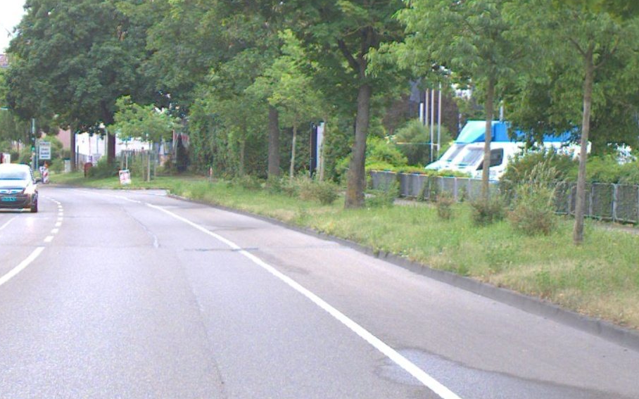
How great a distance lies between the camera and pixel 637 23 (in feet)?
85.9

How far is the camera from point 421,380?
16.9m

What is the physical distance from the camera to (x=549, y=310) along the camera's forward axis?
24.4 meters

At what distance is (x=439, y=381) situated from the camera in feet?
55.4

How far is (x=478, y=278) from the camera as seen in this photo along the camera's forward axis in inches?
1159

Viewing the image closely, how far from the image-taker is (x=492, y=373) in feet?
57.7

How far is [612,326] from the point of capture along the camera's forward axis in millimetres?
21237

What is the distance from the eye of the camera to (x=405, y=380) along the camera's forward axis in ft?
56.3

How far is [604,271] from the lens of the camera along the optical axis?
27.3 metres
